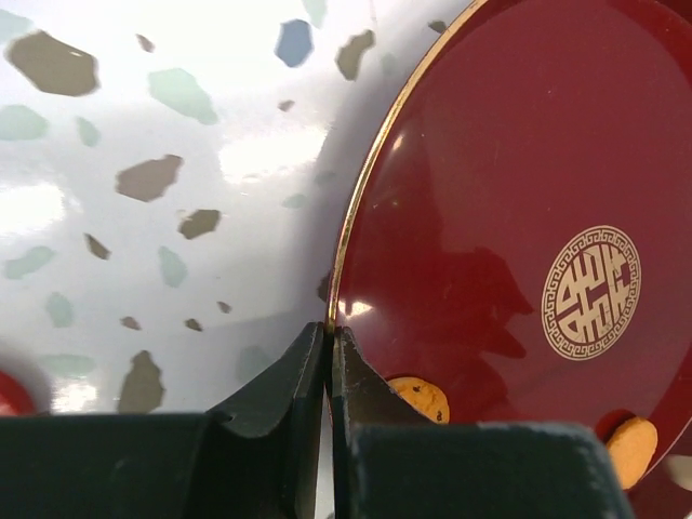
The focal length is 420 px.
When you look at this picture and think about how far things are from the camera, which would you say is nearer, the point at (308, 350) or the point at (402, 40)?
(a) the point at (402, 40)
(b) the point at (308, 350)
(b)
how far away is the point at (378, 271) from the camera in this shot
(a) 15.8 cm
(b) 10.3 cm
(a)
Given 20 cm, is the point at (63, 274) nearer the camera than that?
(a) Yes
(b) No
(a)
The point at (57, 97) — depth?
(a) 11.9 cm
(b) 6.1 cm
(a)
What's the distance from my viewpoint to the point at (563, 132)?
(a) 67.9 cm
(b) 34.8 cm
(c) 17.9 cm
(c)
